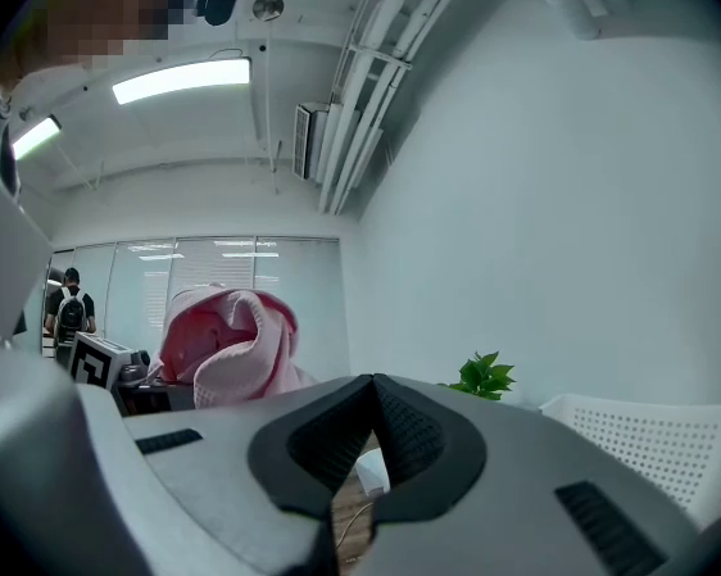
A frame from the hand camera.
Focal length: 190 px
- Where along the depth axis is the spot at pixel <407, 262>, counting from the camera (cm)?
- about 148.4 cm
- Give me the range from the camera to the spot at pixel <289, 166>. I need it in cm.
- about 257.6 cm
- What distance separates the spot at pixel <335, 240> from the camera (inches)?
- about 101.1 in
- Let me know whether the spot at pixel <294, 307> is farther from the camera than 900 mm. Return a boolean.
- true
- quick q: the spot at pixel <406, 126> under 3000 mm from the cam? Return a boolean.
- true
